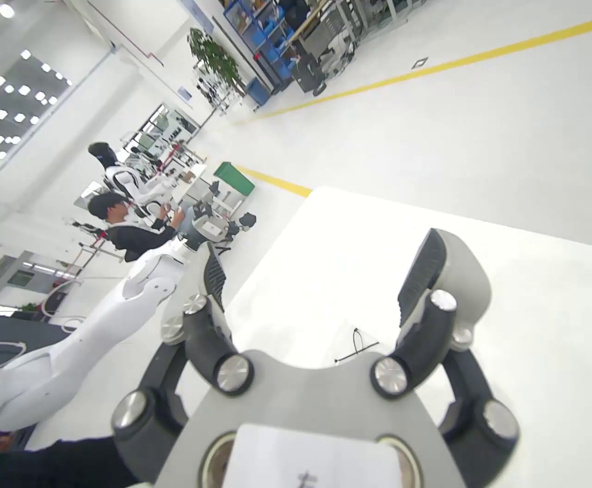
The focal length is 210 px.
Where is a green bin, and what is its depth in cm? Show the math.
Location: (233, 179)
Edge pixels: (219, 167), (252, 189)
Size in pixels = √((252 - 219)² + (189 - 167)²) = 40 px
Real size ≈ 49.5 cm
Distance = focal length · real size / size in pixels = 210 · 49.5 / 40 = 259.9 cm
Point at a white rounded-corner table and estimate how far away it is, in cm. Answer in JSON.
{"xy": [370, 223], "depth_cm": 53.5}
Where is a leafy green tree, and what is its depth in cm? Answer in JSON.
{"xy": [216, 59], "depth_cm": 432.9}
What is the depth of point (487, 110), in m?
1.288
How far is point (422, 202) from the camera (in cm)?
122.9
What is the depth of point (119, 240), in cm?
177.1
